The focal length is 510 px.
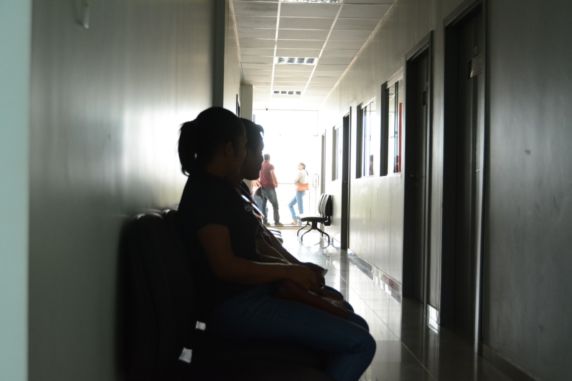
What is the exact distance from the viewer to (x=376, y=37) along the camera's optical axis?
278 inches

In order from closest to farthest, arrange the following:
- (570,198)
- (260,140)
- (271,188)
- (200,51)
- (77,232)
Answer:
1. (77,232)
2. (570,198)
3. (260,140)
4. (200,51)
5. (271,188)

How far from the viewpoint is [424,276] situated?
4574 mm

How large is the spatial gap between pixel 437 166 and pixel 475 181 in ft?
1.69

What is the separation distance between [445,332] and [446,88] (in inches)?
76.7

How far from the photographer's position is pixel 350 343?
1.81 meters

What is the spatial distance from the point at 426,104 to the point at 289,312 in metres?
3.59

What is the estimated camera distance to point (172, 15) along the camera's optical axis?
93.9 inches

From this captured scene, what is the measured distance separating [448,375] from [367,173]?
471 centimetres

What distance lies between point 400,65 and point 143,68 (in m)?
4.32

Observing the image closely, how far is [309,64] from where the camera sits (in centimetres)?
939

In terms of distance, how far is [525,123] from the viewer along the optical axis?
2.80 metres

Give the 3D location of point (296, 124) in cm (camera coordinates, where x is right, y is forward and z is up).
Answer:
(36, 1652, 214)

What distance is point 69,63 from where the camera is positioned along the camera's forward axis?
1061 mm

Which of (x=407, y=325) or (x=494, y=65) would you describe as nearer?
(x=494, y=65)

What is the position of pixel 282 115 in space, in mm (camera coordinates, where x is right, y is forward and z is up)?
(-116, 15555, 2313)

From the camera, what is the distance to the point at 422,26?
4840mm

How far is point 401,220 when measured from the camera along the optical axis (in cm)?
533

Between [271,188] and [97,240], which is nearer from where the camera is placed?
[97,240]

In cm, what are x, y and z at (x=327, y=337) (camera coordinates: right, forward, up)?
(15, 179, -52)

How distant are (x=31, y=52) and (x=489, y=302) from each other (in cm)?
309

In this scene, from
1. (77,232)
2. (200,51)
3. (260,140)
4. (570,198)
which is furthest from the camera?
(200,51)

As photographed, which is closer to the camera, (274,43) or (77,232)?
(77,232)
